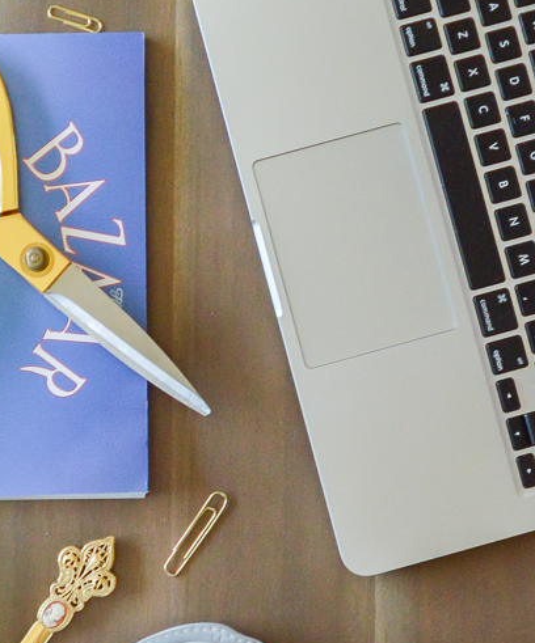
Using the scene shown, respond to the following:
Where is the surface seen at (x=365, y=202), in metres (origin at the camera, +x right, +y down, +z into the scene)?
(0.06, -0.07, 0.68)

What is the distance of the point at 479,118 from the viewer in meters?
0.67

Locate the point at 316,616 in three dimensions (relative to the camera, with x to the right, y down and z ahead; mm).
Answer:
(30, 184, 704)

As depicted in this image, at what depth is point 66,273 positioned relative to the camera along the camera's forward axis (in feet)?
2.17

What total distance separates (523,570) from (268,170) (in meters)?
0.30

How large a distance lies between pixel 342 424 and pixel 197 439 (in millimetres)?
94

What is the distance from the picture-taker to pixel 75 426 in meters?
0.68

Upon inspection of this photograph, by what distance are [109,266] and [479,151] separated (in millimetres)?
242

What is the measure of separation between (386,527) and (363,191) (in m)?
0.20

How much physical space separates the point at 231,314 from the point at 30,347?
0.13m

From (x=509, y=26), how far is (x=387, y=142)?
10 centimetres

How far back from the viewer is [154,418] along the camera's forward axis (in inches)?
27.4

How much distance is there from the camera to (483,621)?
71 centimetres

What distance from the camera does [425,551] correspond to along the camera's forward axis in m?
0.68

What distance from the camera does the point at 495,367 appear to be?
68cm

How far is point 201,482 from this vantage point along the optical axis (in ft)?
2.29

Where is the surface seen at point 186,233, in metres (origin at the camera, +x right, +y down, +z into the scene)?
(-0.05, -0.06, 0.70)

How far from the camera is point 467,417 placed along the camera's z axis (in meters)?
0.68
